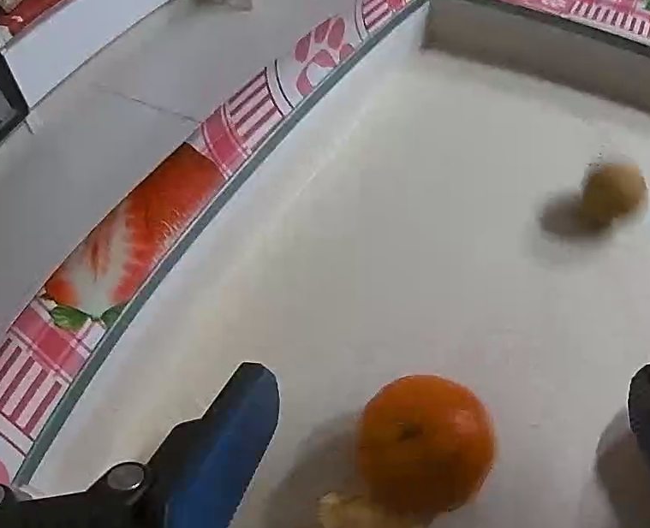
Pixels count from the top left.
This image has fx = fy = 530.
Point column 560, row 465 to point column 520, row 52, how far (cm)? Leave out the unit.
20
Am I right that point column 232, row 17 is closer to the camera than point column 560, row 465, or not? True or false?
false
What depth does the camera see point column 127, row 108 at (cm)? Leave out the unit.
124
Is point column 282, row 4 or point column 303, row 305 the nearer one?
point column 303, row 305
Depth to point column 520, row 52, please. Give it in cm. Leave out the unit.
24
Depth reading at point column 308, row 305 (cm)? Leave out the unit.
19
